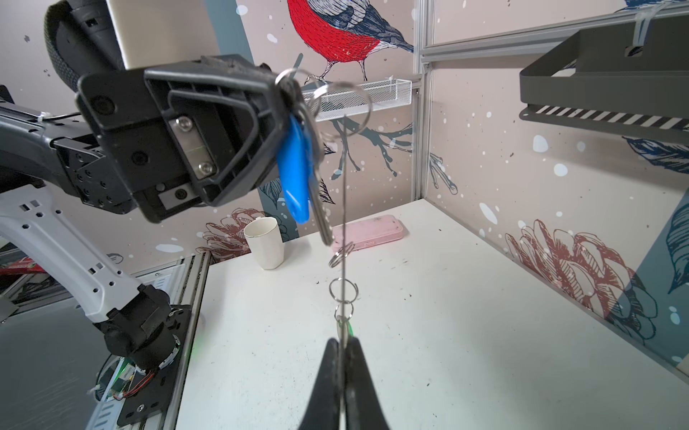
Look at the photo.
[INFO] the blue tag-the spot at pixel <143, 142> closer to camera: blue tag
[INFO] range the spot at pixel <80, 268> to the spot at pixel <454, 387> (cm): 56.9
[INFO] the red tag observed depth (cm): Not found
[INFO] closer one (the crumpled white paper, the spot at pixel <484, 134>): No crumpled white paper in this image
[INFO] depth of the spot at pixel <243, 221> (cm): 74.3
